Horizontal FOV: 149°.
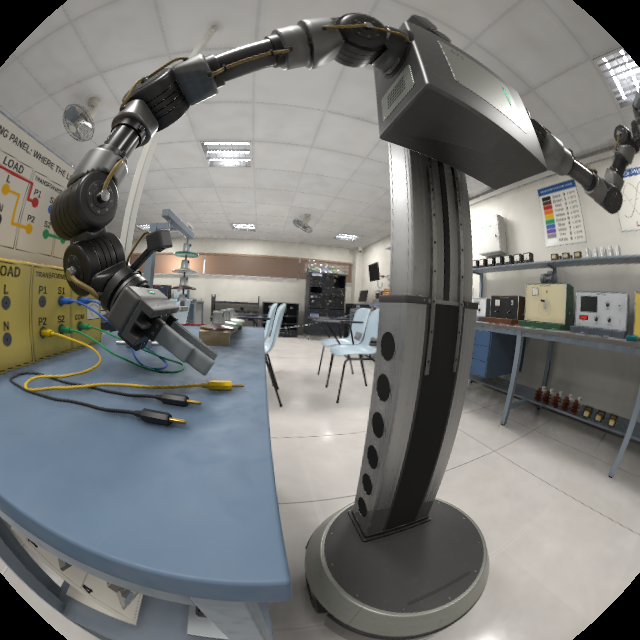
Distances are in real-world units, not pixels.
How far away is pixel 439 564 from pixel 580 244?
267.9 centimetres

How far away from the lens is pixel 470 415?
69.92 inches

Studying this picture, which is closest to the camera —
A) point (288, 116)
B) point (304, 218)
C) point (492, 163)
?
point (492, 163)

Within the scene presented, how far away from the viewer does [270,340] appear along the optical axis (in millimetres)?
2287

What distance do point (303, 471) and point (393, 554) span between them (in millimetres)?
797

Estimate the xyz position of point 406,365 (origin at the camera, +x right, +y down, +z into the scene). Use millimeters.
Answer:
(166, 87, 446)

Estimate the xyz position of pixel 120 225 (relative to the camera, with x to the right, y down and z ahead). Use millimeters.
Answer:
(-4668, -2211, 4110)

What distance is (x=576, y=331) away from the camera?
3.697 ft

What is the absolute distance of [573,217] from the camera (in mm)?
1293

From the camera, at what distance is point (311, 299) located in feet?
19.32

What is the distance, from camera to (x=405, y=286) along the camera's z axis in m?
0.46

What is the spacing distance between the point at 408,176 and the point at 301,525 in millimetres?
1201

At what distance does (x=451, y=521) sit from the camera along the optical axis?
19.41 inches

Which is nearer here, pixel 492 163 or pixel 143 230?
pixel 492 163

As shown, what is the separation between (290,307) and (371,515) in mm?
6260

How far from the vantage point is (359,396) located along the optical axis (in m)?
2.33

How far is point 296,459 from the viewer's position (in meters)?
1.24

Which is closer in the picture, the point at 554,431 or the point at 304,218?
the point at 554,431

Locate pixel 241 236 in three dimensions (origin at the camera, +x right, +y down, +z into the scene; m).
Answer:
(-2.043, -2.174, 5.923)

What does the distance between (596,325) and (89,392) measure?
2.52 meters

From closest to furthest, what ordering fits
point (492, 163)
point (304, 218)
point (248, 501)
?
point (248, 501) < point (492, 163) < point (304, 218)

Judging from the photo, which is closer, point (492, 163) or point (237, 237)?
point (492, 163)

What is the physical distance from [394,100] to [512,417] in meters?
2.43
